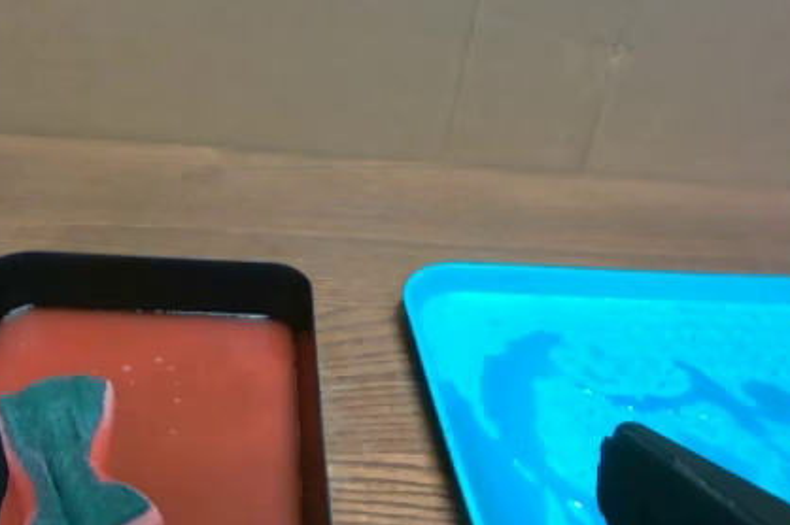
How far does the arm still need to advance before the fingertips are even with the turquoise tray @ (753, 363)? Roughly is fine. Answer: Something like 9 inches.
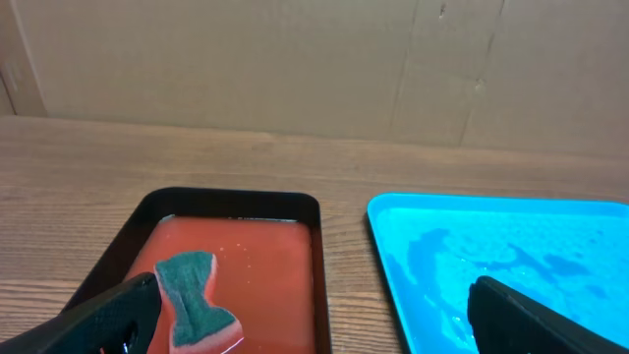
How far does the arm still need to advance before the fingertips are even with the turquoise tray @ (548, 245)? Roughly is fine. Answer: Something like 9 inches.
